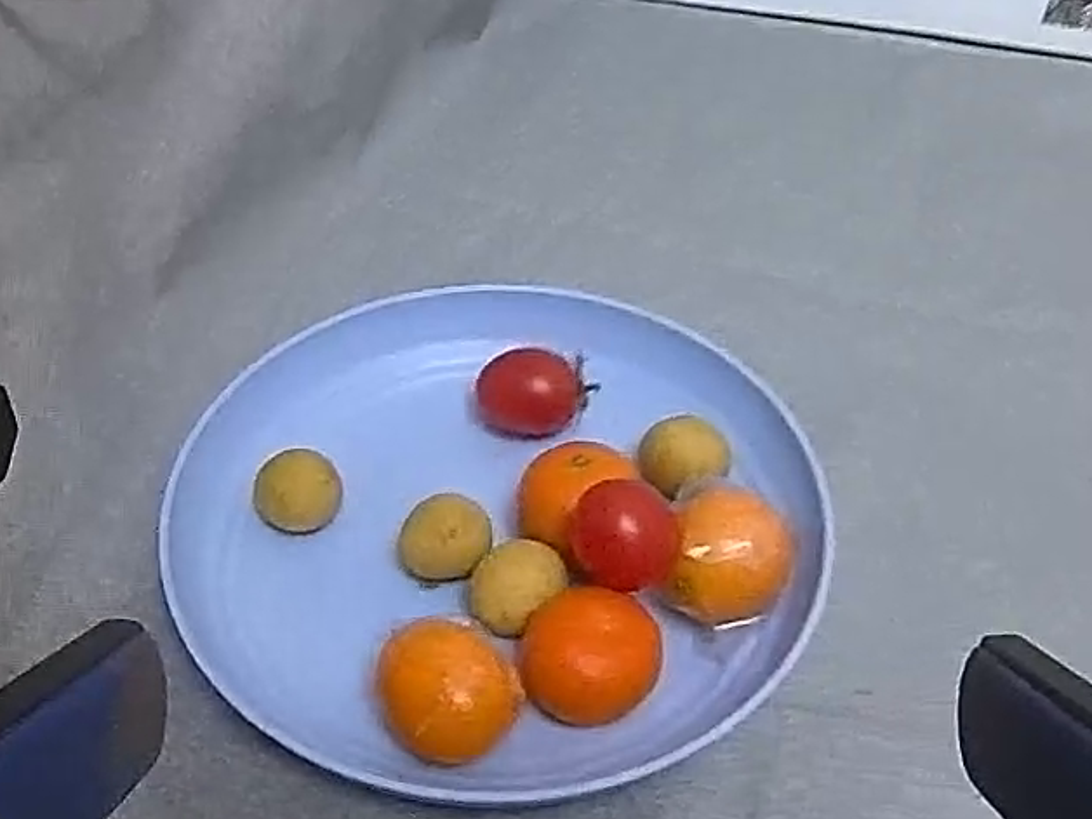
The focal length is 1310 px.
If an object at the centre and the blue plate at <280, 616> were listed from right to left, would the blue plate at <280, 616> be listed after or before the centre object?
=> After
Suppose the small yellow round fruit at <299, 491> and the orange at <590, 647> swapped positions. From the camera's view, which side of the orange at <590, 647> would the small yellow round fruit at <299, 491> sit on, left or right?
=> Right
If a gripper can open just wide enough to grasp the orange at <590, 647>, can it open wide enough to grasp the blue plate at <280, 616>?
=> No
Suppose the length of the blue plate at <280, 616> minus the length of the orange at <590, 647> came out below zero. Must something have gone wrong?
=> Yes
